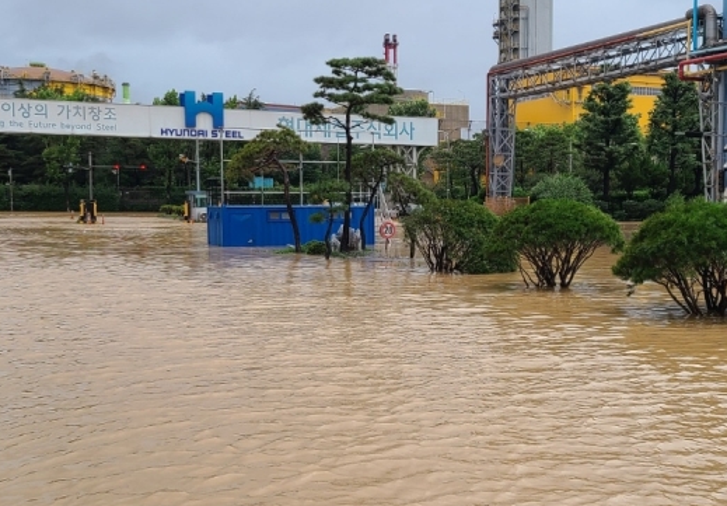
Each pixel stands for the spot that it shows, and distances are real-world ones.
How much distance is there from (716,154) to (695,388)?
107 feet

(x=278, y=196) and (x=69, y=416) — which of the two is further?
(x=278, y=196)

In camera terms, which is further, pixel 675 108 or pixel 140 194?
pixel 140 194

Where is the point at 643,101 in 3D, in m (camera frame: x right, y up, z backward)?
(21.71, 11.79, -73.76)

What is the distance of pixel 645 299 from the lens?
14378 millimetres

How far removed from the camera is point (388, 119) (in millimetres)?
26951

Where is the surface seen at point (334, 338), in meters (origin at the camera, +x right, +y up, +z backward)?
(-0.31, -0.94, -10.88)

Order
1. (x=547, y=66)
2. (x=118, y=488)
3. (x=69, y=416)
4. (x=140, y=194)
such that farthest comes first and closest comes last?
(x=140, y=194) > (x=547, y=66) > (x=69, y=416) > (x=118, y=488)

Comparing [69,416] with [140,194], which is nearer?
[69,416]

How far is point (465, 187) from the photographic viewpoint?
60927 mm

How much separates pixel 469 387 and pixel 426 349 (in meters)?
2.07

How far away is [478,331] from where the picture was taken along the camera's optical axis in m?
11.4

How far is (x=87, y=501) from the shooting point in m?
5.34

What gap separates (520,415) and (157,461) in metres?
2.55

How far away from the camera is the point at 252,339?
10758 millimetres

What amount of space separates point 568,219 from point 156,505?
1110 cm

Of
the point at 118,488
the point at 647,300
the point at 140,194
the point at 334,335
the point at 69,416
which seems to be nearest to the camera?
the point at 118,488

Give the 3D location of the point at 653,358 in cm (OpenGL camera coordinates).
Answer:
(283, -103, -927)

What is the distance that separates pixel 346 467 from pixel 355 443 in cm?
53

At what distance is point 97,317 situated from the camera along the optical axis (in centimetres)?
1284

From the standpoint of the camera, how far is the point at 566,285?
15994mm

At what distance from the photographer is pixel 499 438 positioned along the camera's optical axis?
6.38 meters

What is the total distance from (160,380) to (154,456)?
2.41 meters
